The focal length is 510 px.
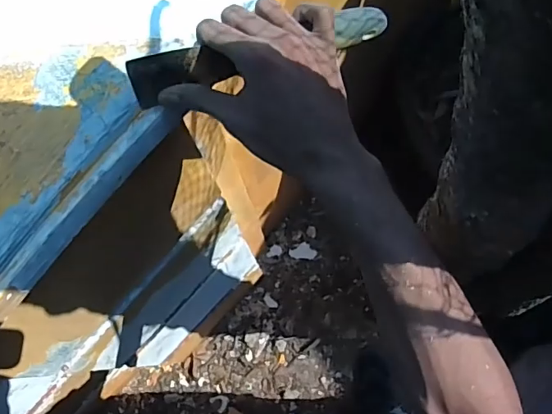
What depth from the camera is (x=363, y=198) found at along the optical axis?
33.0 centimetres

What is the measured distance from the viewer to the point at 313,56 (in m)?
0.334

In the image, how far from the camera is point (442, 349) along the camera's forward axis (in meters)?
0.323

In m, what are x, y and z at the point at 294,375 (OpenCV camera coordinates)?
(0.062, 0.470, 1.375)

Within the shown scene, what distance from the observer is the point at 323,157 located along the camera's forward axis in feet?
1.083

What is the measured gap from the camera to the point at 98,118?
1.166 feet

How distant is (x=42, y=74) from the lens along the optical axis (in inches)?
13.37

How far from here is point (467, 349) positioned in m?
0.321

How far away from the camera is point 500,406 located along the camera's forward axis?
1.017 feet

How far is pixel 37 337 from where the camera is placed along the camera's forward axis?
0.545m
